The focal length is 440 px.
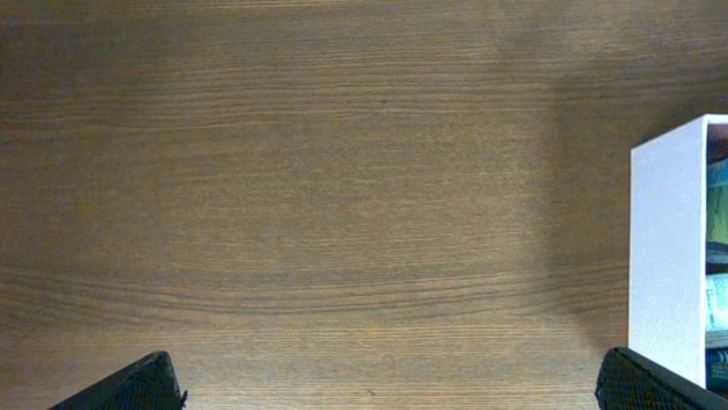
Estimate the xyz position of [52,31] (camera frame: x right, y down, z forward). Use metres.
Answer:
(-0.287, -0.160, 0.429)

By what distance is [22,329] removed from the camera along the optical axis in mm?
397

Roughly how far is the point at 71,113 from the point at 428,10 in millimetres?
334

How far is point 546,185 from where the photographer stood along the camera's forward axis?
14.02 inches

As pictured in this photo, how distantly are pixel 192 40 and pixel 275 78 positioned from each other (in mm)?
86

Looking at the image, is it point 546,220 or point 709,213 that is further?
point 546,220

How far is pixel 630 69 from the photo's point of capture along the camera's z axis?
1.176 feet

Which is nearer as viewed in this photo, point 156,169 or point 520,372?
point 520,372

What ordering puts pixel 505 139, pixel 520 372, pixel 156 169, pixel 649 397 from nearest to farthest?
pixel 649 397 < pixel 520 372 < pixel 505 139 < pixel 156 169

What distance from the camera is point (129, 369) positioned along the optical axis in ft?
0.276

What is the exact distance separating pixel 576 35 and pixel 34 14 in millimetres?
493

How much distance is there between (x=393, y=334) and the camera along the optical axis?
1.173 ft

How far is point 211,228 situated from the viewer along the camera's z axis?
1.270 feet

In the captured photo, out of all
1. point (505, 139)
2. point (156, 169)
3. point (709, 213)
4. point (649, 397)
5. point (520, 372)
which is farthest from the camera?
point (156, 169)

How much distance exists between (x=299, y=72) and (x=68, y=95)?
213 millimetres

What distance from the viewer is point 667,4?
1.185ft

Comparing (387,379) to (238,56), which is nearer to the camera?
(387,379)

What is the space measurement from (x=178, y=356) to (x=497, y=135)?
327 millimetres

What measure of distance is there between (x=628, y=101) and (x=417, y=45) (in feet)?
0.604

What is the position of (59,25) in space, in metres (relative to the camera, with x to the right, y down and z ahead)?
(-0.281, -0.166, 0.429)

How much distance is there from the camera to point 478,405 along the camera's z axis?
13.48 inches

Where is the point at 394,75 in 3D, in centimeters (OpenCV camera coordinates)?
(2.7, -11.2, 38.4)

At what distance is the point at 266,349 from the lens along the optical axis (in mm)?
369
